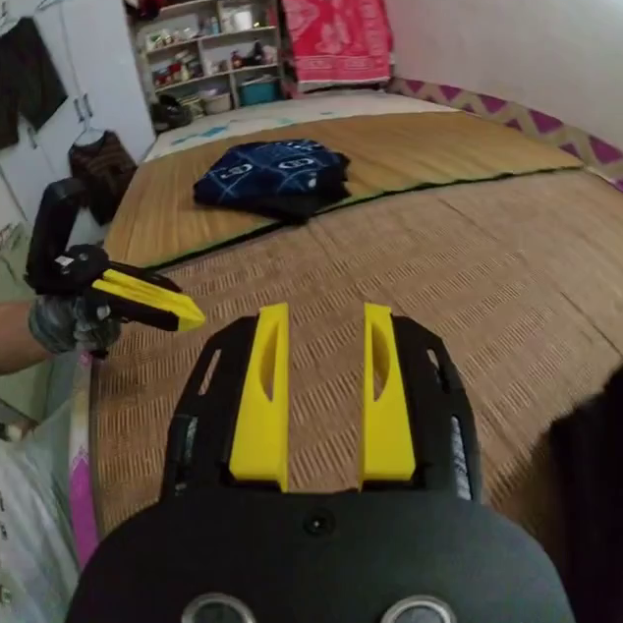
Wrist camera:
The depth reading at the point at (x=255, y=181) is 61.4 centimeters.
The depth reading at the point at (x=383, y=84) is 198.8 centimeters.
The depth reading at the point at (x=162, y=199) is 73.6 centimeters.
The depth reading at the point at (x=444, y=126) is 109.5 centimeters.
